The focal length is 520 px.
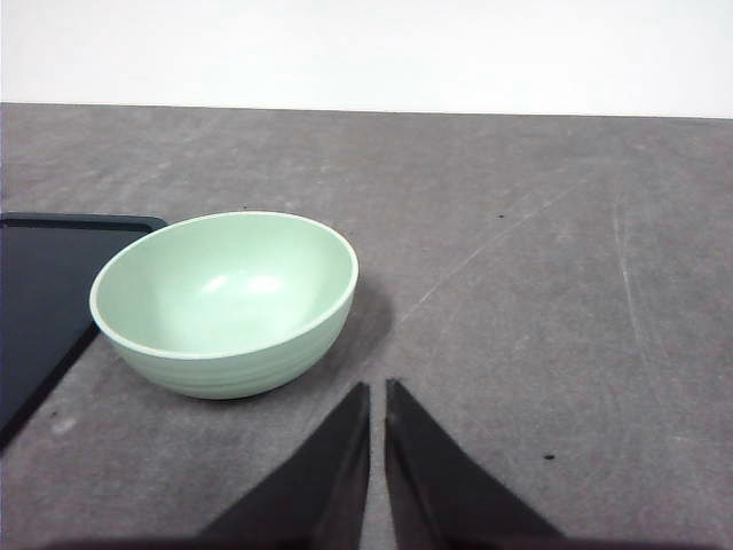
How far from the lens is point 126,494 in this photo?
23.0cm

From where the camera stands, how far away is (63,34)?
694mm

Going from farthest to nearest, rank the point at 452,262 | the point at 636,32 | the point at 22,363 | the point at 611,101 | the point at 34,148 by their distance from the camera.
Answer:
the point at 611,101, the point at 636,32, the point at 34,148, the point at 452,262, the point at 22,363

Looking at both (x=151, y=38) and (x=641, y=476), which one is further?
(x=151, y=38)

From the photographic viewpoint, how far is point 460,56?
2.175 ft

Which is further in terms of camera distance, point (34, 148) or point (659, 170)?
point (34, 148)

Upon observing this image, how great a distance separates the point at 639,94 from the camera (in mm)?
667

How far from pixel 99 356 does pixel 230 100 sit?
50.9 centimetres

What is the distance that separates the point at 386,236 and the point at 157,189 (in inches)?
9.18

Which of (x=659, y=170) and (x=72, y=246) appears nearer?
(x=72, y=246)

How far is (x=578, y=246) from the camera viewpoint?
40.6 cm

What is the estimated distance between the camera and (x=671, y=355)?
0.997 feet

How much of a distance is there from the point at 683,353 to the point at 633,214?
180mm

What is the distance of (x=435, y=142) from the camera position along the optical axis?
1.971 ft

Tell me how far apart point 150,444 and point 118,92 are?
0.636 meters

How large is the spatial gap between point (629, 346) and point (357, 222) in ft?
0.750

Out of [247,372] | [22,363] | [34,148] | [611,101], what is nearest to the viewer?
[247,372]

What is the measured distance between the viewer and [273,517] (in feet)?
0.233

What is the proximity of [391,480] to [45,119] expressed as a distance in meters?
0.749

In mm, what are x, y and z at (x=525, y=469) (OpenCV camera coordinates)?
(69, 91, 241)

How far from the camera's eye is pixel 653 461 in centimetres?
24.5

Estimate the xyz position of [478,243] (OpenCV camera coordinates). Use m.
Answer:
(0.081, -0.024, 0.411)

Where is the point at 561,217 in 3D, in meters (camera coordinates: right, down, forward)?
(0.160, -0.049, 0.448)
